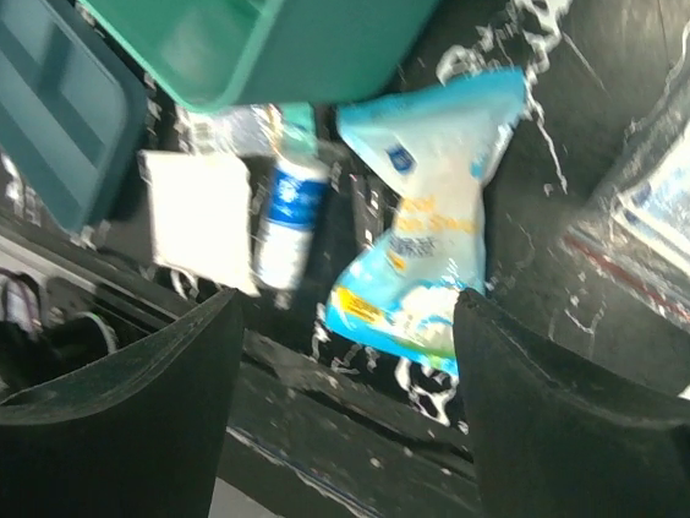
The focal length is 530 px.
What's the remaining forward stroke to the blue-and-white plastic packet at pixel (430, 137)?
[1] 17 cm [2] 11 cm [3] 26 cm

2

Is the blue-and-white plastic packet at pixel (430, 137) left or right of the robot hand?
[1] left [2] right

2

